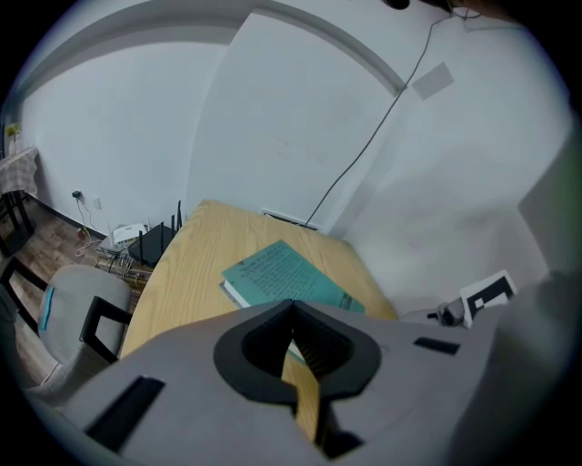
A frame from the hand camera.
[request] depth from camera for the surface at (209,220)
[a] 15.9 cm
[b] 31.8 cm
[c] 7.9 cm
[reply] [b]
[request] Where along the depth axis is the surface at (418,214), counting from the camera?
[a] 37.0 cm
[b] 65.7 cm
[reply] [a]
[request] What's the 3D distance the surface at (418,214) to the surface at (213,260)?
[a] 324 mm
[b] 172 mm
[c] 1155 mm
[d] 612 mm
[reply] [d]
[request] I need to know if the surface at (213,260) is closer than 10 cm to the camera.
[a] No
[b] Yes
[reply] [a]
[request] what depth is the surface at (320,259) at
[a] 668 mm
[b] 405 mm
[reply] [b]
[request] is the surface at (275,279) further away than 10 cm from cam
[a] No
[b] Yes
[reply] [b]
